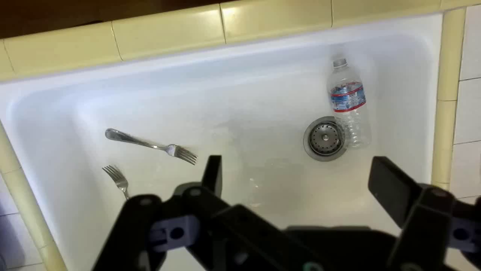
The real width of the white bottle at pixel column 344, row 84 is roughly 6.7 centimetres.
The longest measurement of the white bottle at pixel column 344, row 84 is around 20.5 centimetres.
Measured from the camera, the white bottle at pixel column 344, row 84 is 57.1 centimetres away.
